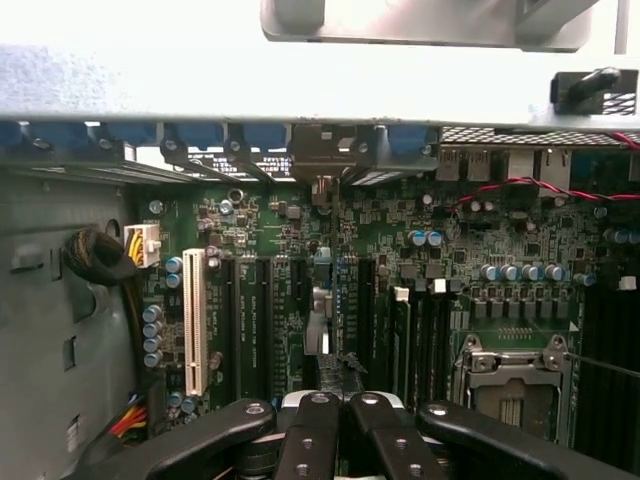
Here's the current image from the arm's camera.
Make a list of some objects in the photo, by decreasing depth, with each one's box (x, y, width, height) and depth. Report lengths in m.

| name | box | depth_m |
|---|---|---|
| black expansion slot | [221, 258, 21, 142] | 0.242 |
| black expansion slot | [255, 258, 20, 142] | 0.241 |
| blue capacitor | [573, 273, 23, 14] | 0.240 |
| blue capacitor | [167, 391, 17, 17] | 0.237 |
| blue capacitor | [181, 397, 16, 17] | 0.237 |
| blue capacitor | [628, 231, 12, 14] | 0.237 |
| blue capacitor | [604, 229, 25, 15] | 0.236 |
| blue capacitor | [522, 265, 18, 16] | 0.236 |
| blue capacitor | [480, 264, 18, 17] | 0.234 |
| black expansion slot | [356, 258, 20, 114] | 0.234 |
| blue capacitor | [144, 351, 18, 17] | 0.234 |
| blue capacitor | [143, 337, 18, 16] | 0.234 |
| blue capacitor | [425, 231, 17, 16] | 0.233 |
| blue capacitor | [142, 305, 21, 18] | 0.233 |
| blue capacitor | [142, 322, 20, 16] | 0.233 |
| blue capacitor | [165, 257, 17, 16] | 0.231 |
| blue capacitor | [165, 273, 17, 15] | 0.230 |
| white PCI slot | [183, 249, 25, 147] | 0.227 |
| green motherboard | [138, 152, 502, 292] | 0.224 |
| black cable bundle | [64, 228, 74, 59] | 0.175 |

